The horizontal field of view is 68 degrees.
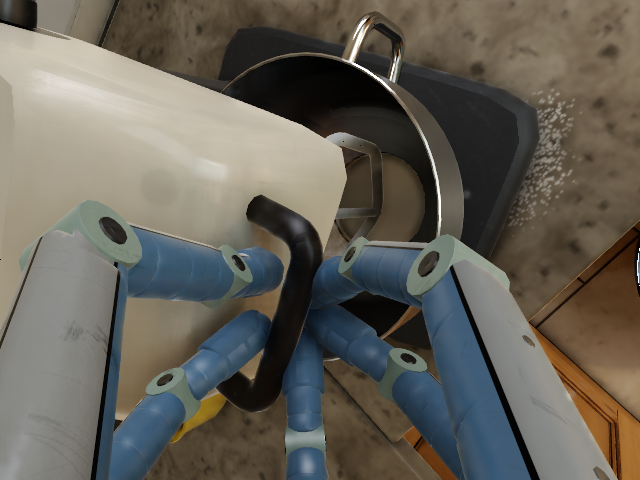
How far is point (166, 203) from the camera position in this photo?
15.1 cm

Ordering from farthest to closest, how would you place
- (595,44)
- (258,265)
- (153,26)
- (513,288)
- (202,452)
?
1. (202,452)
2. (153,26)
3. (513,288)
4. (595,44)
5. (258,265)

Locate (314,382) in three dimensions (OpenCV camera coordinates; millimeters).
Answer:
(-2, 49, 162)

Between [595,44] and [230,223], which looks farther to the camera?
[595,44]

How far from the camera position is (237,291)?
126 mm

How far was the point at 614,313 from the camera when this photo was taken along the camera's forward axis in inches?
46.01

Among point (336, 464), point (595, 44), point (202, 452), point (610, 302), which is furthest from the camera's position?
point (610, 302)

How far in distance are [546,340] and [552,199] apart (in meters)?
0.97

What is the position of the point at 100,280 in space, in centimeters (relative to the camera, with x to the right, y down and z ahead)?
(-3.2, 0.6, 6.9)

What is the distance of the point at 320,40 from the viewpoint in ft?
1.54

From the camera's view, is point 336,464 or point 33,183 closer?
point 33,183

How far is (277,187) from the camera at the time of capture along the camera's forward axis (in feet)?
0.57

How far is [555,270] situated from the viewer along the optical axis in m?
0.41

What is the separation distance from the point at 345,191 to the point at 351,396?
236 millimetres

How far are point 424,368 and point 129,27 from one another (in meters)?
0.66

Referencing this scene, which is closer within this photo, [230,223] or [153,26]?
[230,223]

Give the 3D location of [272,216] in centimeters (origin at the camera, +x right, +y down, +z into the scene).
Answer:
(-1.6, -0.8, 15.9)

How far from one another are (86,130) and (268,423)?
1.706ft

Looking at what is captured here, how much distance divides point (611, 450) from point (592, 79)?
32.31 inches

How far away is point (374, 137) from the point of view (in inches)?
16.23

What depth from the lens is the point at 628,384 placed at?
46.05 inches

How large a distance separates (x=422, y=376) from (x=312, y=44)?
40.1 cm

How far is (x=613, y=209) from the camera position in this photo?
382 millimetres
